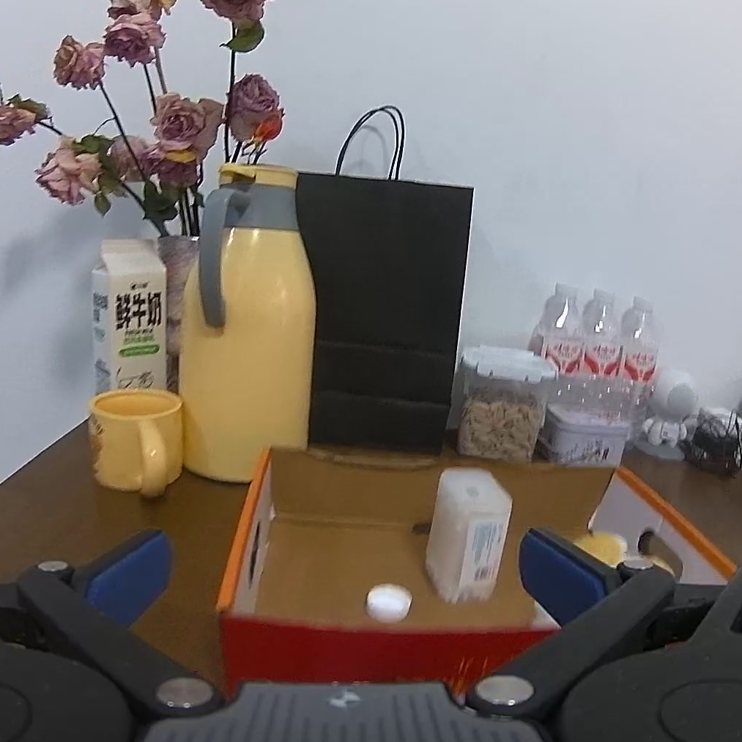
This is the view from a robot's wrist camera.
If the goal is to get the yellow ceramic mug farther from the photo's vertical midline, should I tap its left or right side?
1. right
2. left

1. right

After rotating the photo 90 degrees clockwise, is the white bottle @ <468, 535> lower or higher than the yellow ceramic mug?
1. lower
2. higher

1. lower

